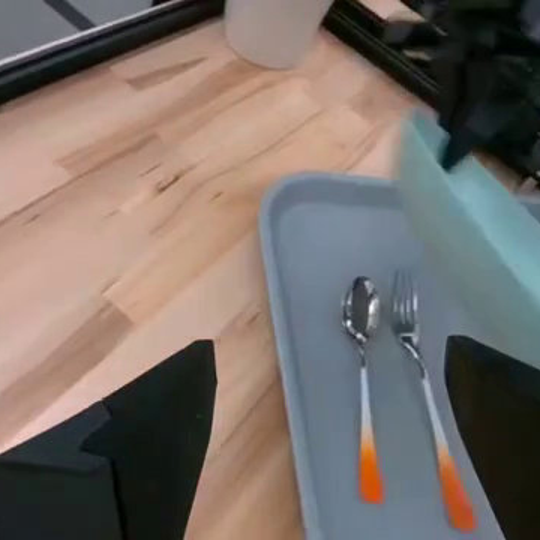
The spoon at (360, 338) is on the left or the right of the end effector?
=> right
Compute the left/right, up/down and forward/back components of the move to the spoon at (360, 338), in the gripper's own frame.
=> 5.1 cm to the right, 13.0 cm down and 26.2 cm forward
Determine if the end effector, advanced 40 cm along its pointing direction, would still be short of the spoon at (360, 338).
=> no
